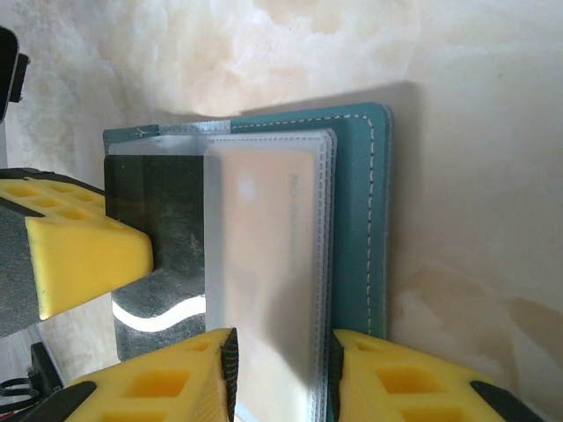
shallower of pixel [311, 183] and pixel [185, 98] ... pixel [311, 183]
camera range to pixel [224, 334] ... 3.4 in
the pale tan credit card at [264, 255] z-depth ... 3.8 in
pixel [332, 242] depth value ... 3.4 in
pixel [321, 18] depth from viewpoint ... 3.5 in
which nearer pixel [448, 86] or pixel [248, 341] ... pixel [448, 86]
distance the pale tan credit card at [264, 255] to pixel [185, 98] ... 3.0 in
